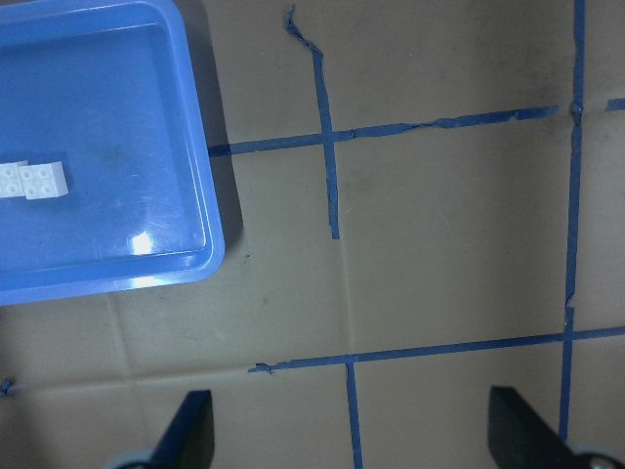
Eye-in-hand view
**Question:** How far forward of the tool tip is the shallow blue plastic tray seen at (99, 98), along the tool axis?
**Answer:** approximately 11.3 in

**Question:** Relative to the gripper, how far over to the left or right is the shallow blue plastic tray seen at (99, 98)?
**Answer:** 8.5 in left

